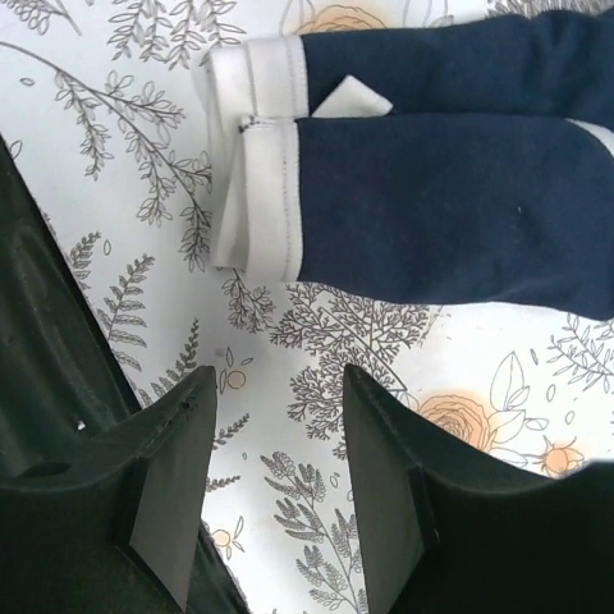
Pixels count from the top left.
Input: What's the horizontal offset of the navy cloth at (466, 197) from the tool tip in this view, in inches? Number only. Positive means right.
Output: 2.4
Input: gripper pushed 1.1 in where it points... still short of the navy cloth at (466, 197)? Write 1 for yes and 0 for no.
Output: 1
